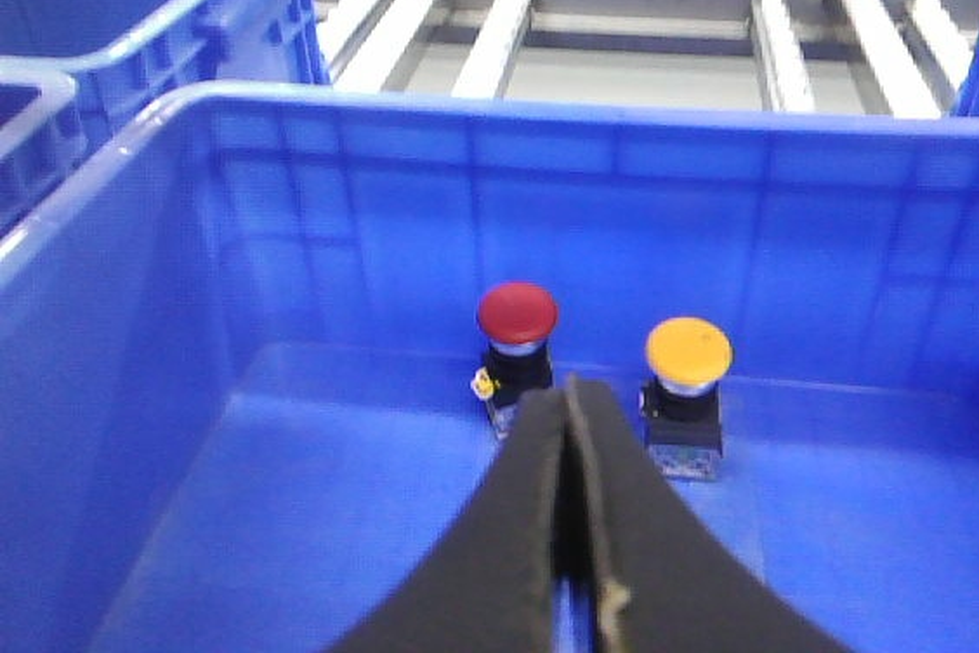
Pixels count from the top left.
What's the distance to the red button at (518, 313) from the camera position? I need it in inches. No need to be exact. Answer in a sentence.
The camera sees the red button at (518, 313) at a depth of 16 inches.
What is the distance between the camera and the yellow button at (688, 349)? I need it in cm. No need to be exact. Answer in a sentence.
The distance between the lens and the yellow button at (688, 349) is 38 centimetres.
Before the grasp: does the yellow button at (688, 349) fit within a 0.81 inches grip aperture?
No
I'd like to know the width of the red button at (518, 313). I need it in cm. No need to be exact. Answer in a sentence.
The real-world width of the red button at (518, 313) is close to 4 centimetres.
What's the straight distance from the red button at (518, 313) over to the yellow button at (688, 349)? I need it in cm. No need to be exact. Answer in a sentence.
Measured in 3D, the distance from the red button at (518, 313) to the yellow button at (688, 349) is 8 centimetres.
